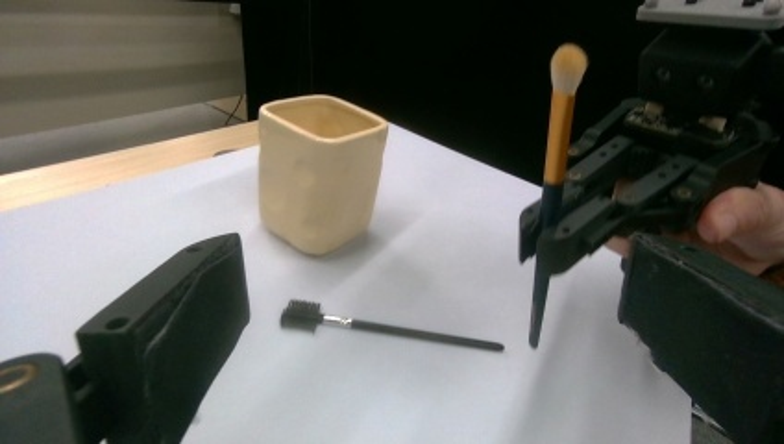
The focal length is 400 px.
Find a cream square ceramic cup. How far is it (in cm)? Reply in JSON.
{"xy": [317, 195], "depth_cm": 30.2}
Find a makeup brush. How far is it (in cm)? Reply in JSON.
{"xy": [570, 60], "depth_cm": 12.7}
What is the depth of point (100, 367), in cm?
5.3
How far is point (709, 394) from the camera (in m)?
0.070
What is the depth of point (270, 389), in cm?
23.7
